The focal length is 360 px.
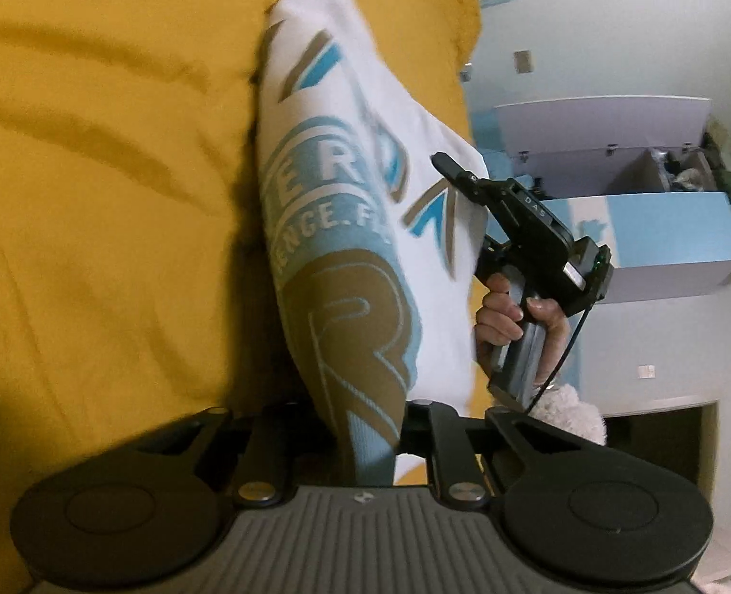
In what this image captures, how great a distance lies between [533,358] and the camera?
30.7cm

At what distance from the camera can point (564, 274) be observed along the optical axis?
281 millimetres

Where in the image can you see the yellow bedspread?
(98,198)

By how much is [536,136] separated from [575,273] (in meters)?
1.62

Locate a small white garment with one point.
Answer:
[352, 213]

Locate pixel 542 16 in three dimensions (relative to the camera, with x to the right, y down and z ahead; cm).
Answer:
(83.8, -133.5, 114.7)

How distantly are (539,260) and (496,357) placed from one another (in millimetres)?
97

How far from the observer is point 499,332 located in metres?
0.31

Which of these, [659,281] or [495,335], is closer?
[495,335]

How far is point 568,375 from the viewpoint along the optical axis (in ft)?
5.55

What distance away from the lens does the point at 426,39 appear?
1.966 feet

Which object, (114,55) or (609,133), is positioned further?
(609,133)

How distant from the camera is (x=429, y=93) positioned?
53.9cm

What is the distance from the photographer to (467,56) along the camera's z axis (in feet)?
3.56

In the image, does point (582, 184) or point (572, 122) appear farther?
point (582, 184)

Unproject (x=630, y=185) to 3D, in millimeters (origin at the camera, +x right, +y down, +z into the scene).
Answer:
(1590, -674, 1638)

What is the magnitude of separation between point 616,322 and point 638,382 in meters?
0.38

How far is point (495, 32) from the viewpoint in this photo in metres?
1.31

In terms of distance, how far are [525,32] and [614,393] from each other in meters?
1.97
